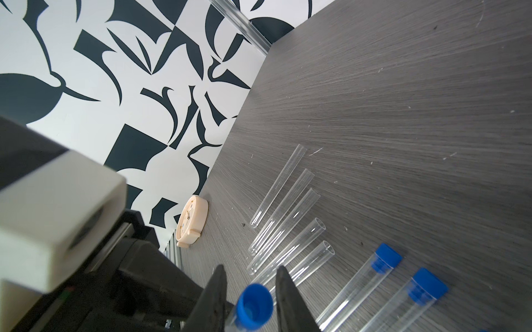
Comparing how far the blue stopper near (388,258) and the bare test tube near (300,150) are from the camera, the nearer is the blue stopper.
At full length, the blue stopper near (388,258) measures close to 2 cm.
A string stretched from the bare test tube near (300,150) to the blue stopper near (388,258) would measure 18 cm.
